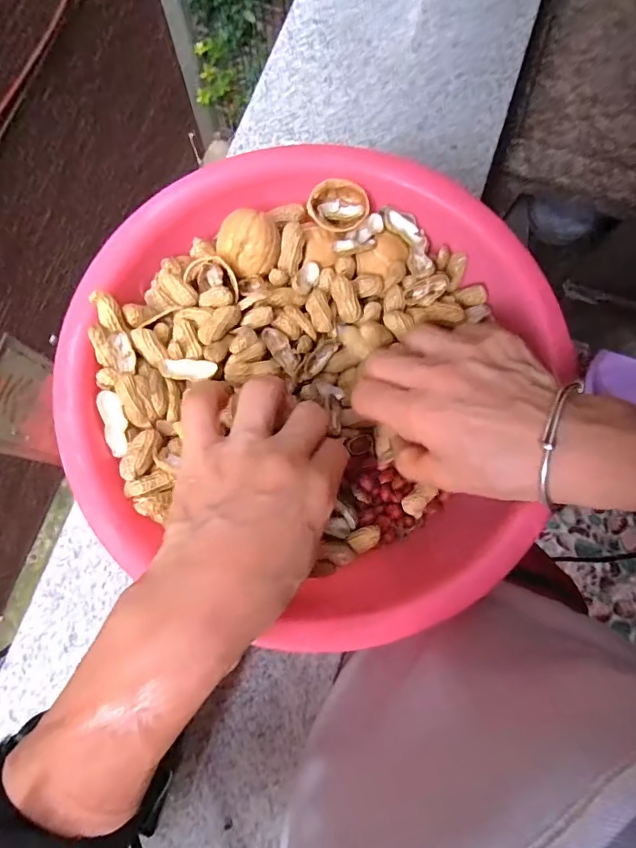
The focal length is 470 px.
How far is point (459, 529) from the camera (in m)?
0.246
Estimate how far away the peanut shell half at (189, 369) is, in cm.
26.2
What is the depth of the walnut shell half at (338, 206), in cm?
28.1
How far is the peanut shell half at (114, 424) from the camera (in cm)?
25.2
